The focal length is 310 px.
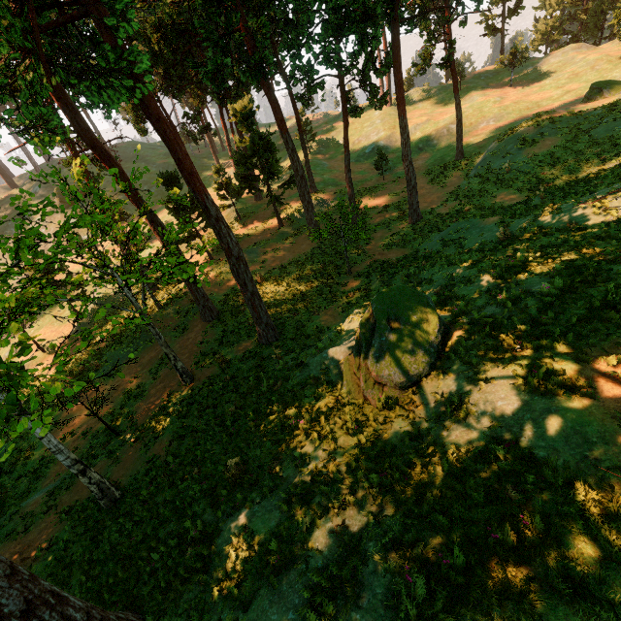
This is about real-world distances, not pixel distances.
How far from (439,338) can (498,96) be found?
157 feet

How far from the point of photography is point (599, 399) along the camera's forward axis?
5898 millimetres

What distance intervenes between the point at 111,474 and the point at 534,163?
32992 mm

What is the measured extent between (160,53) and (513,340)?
39887 millimetres

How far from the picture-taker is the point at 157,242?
3988cm

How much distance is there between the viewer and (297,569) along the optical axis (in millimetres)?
6473

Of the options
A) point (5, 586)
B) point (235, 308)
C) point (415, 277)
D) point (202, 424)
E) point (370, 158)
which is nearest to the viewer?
point (5, 586)

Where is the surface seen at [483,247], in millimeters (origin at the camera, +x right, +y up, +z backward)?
(8764, 3167, -15711)

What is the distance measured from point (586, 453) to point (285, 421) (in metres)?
8.04

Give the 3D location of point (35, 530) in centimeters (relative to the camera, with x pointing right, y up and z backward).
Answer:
(-1088, -869, -1228)

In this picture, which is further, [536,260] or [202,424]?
[202,424]

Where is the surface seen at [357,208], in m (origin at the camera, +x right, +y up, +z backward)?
(2.99, 6.51, -19.75)

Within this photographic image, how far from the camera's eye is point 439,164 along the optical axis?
1348 inches

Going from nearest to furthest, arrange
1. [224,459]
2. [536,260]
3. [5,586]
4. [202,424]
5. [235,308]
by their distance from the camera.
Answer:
[5,586] < [224,459] < [536,260] < [202,424] < [235,308]

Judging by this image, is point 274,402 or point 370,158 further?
point 370,158

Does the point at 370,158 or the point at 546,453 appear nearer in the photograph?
the point at 546,453

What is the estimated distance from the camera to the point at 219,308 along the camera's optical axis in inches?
929

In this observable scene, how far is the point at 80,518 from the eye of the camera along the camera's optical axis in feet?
38.9

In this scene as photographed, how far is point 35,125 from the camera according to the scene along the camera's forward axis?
1298cm

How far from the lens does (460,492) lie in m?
5.80

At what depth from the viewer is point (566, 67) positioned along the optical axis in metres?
41.9

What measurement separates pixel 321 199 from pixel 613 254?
28271 millimetres

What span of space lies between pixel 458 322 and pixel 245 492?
8449 mm
